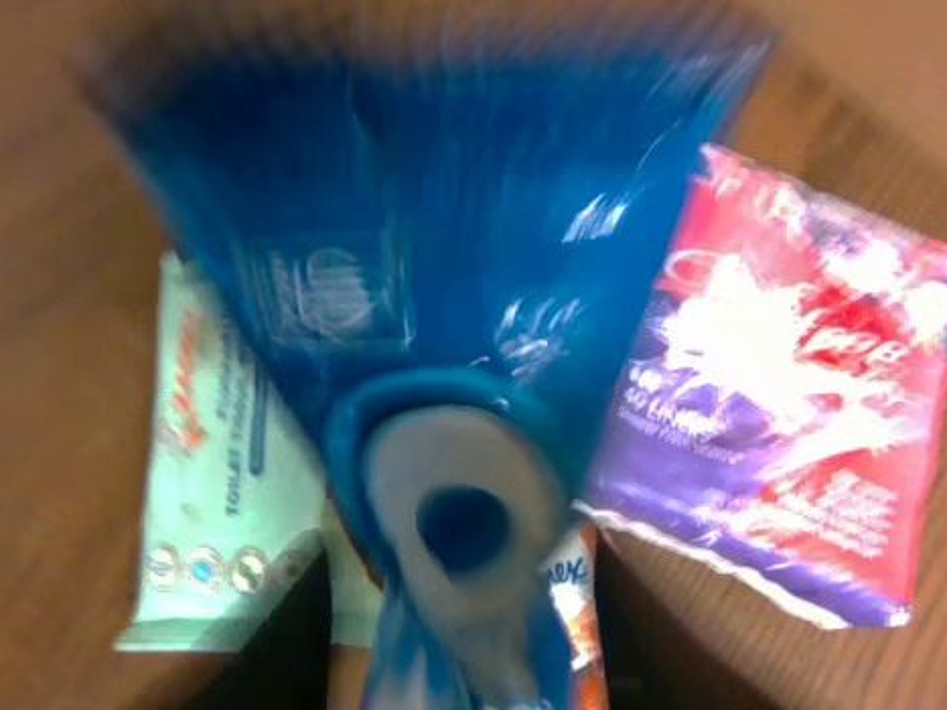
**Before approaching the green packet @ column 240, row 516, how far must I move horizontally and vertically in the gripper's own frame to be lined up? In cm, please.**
Left 7 centimetres, down 7 centimetres

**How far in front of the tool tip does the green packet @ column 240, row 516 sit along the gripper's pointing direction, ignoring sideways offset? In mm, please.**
Roughly 96 millimetres

